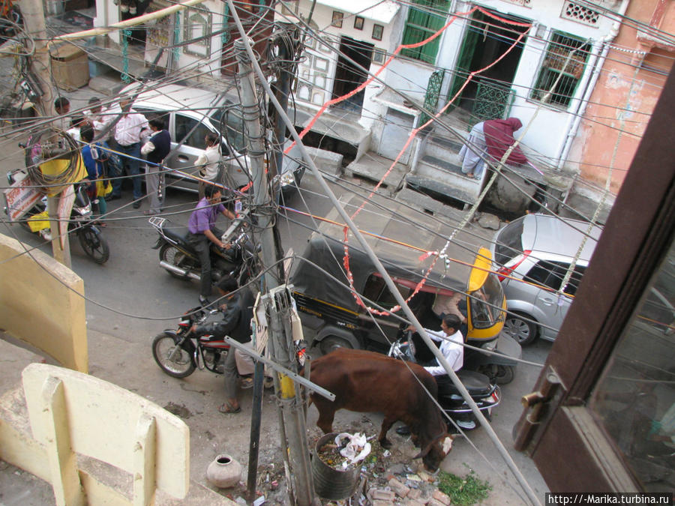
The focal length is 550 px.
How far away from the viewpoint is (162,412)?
246cm

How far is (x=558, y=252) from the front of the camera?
800 centimetres

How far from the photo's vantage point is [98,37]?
45.8ft

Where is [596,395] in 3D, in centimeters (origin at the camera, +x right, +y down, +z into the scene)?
(70, 38, 148)

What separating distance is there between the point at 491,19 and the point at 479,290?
745 cm

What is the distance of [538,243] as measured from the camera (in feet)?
27.0

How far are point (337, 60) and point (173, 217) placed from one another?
5555 millimetres

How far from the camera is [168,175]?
9.49 m

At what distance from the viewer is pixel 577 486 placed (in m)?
1.45

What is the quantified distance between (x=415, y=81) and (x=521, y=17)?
248cm

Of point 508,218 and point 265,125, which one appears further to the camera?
point 508,218

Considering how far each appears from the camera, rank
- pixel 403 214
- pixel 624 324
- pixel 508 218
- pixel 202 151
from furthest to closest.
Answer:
pixel 508 218 > pixel 202 151 > pixel 403 214 > pixel 624 324

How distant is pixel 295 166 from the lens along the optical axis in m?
10.2

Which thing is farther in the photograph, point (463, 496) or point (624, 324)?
point (463, 496)

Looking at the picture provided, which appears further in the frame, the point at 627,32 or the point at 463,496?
the point at 627,32

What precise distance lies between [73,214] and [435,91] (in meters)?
7.75

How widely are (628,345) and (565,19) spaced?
1140 cm

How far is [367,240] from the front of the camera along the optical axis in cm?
716

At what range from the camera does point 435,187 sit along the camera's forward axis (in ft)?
38.6

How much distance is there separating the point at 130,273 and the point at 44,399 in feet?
20.4

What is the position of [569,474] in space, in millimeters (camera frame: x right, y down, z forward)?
(628, 599, 1487)

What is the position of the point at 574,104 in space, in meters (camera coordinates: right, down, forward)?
(5.05, -3.16, 11.69)

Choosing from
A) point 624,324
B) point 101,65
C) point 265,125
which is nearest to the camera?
point 624,324
